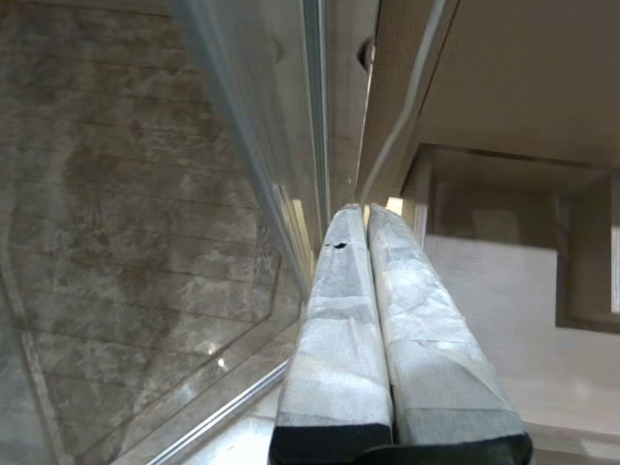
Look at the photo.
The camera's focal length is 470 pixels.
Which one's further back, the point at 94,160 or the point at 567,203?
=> The point at 94,160.
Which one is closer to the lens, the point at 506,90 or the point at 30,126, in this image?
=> The point at 506,90.
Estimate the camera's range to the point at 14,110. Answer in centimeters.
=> 105.6 cm.
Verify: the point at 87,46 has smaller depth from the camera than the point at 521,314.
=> No.
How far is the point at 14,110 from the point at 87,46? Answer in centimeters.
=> 21.1 cm.
